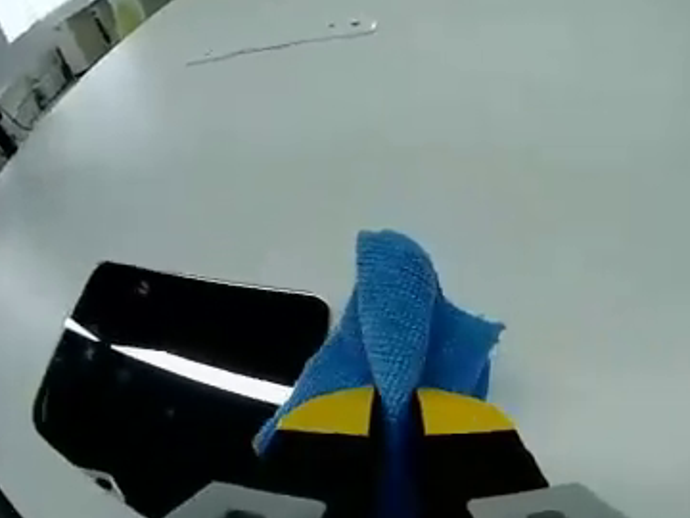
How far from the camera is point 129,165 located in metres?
0.38

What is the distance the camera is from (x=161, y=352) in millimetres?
233

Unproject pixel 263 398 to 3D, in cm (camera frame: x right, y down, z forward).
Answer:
(-4.3, 7.3, 20.0)

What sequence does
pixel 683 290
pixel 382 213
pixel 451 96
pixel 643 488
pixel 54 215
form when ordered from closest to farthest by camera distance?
pixel 643 488 → pixel 683 290 → pixel 382 213 → pixel 451 96 → pixel 54 215

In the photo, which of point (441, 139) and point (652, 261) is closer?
point (652, 261)

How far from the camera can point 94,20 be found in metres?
3.63

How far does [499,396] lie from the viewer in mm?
176

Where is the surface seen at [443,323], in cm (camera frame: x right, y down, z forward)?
(2.9, 2.0, 11.8)

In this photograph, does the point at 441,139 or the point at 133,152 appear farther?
the point at 133,152

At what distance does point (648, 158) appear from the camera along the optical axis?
0.730 ft

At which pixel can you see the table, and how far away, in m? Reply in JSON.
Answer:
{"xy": [581, 108], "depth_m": 0.265}

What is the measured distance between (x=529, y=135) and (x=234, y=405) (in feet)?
0.87

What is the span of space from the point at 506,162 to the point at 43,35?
5561mm

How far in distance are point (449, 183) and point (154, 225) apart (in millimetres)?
238

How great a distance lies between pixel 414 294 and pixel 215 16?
731 millimetres

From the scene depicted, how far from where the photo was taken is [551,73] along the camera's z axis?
298 millimetres

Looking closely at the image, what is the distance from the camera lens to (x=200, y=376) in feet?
0.71

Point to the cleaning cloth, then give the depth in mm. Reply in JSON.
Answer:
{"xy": [399, 319], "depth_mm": 114}

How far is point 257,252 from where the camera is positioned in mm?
265
